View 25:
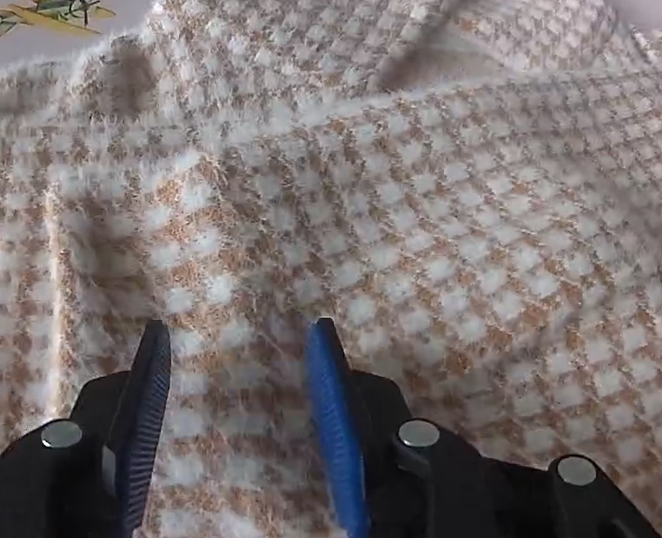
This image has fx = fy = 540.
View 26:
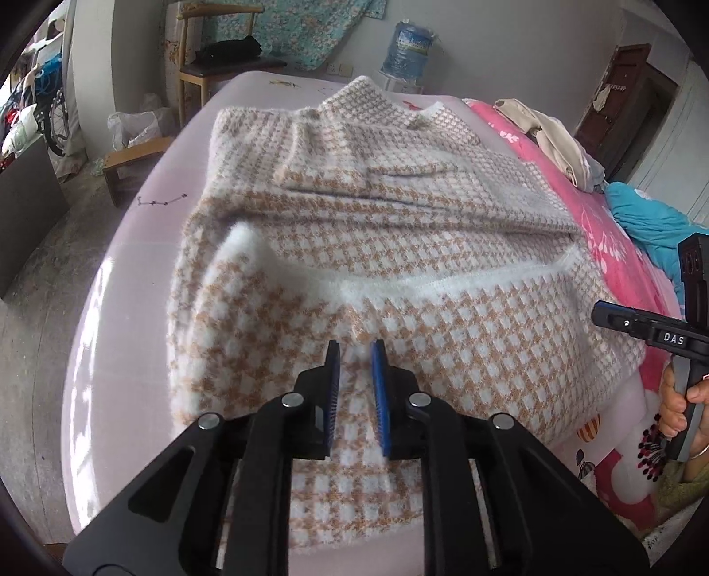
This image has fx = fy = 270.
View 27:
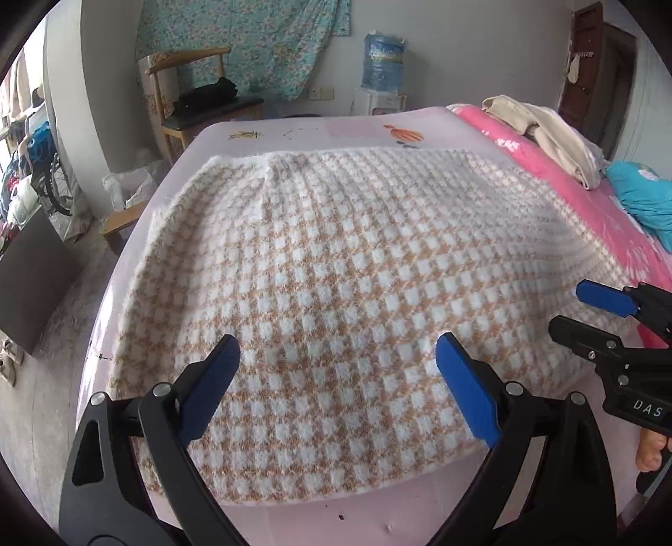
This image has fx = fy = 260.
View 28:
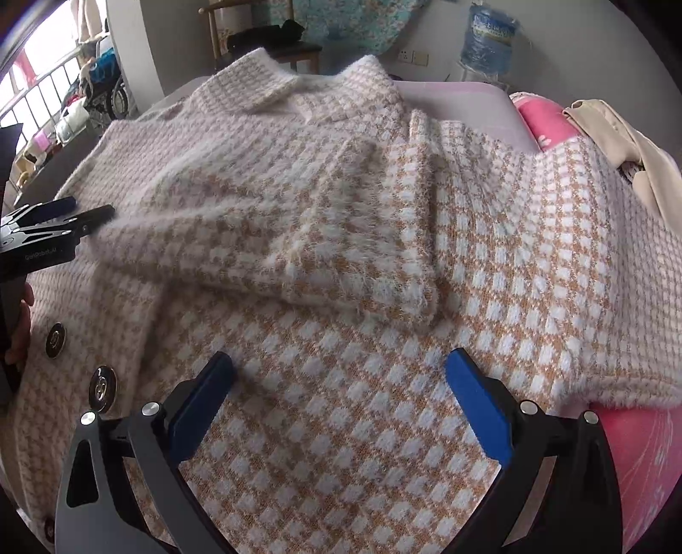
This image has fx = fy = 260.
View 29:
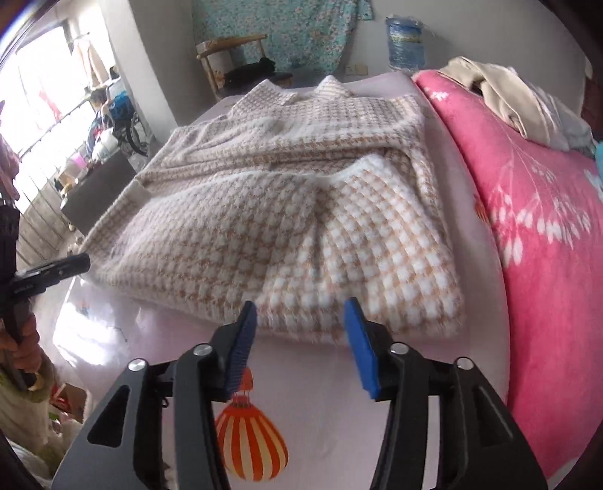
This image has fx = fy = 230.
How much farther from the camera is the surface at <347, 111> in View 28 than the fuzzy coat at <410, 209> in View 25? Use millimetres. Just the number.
26
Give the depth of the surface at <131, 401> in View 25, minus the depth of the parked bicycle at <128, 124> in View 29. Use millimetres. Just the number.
-1289
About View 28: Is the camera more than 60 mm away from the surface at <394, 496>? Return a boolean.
True
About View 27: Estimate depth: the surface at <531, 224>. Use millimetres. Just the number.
170
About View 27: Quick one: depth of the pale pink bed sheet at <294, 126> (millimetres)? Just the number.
441
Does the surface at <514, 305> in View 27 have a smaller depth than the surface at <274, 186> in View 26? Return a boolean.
True
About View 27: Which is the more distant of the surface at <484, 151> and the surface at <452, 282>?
surface at <484, 151>
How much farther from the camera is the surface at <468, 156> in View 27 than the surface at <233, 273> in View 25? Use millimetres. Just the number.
116
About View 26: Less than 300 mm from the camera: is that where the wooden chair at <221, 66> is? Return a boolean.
False
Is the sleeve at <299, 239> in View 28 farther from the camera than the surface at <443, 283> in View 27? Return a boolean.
False
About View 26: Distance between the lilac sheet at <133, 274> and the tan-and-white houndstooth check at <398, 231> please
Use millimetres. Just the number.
202
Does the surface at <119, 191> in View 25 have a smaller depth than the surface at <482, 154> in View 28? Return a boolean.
True
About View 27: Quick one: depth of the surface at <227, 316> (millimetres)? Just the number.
134
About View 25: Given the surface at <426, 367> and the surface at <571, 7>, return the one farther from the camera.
surface at <571, 7>
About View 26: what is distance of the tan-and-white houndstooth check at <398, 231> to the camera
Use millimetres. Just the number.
201
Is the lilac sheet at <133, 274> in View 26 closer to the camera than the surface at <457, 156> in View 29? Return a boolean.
True
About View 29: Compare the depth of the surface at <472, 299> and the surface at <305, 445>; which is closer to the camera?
surface at <305, 445>
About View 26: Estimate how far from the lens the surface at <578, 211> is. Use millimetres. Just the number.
367
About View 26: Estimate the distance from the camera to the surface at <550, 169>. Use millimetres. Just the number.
428
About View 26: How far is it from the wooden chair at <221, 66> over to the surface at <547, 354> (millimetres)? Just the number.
1273
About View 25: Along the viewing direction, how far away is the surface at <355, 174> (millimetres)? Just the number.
164
